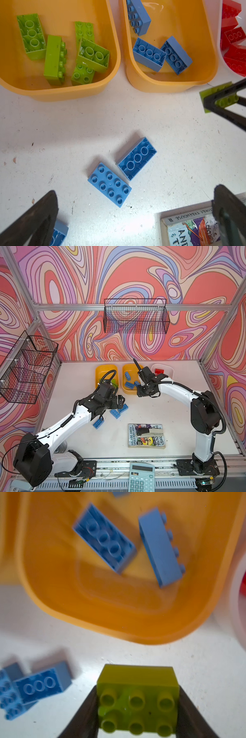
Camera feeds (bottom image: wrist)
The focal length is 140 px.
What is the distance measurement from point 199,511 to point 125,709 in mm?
184

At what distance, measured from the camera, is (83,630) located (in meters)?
0.188

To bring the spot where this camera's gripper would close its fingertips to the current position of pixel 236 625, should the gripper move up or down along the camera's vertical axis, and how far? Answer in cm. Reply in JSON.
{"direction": "up", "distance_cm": 4.4}

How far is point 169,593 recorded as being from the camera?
15.5 centimetres

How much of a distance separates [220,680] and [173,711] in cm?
12.6

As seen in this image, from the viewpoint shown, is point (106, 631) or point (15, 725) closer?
point (106, 631)

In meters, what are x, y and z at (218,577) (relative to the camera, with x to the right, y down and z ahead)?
(0.065, -0.024, 0.088)

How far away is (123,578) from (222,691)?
171mm

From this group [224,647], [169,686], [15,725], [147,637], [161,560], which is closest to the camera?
[169,686]

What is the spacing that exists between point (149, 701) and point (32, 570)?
0.449 ft

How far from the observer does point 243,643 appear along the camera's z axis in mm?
88

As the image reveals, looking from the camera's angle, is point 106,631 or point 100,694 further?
point 106,631

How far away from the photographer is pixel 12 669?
0.205m

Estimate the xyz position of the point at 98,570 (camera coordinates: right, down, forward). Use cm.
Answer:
(-3.0, -5.1, 17.2)

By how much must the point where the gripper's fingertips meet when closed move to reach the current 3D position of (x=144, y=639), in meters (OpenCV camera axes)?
(0.010, -0.033, 0.010)

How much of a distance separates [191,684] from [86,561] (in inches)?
7.47

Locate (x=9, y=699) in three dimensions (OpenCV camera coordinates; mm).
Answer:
(-150, 106, 198)

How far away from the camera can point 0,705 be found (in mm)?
200

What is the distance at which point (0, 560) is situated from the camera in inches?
5.14

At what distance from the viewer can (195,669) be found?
158 millimetres

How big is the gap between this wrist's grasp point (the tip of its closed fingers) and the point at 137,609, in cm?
9.1

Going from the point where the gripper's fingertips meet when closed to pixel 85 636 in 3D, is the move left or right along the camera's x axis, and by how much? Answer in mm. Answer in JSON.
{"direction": "left", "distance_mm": 55}

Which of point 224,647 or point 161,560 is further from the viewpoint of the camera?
point 224,647

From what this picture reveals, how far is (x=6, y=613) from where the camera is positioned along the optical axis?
0.700 ft

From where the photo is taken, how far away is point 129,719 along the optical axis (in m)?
0.079

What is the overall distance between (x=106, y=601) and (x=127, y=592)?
28 millimetres

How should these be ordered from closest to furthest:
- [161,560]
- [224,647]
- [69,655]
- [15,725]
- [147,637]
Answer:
[147,637]
[161,560]
[224,647]
[69,655]
[15,725]
